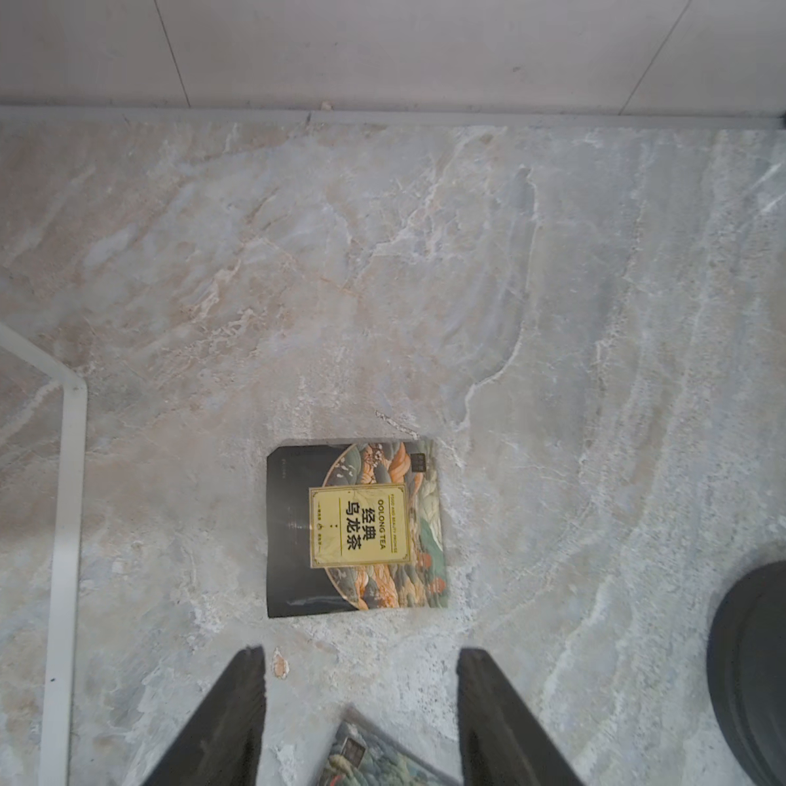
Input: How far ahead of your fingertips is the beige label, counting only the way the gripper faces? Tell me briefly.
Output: Looks like 12.2 centimetres.
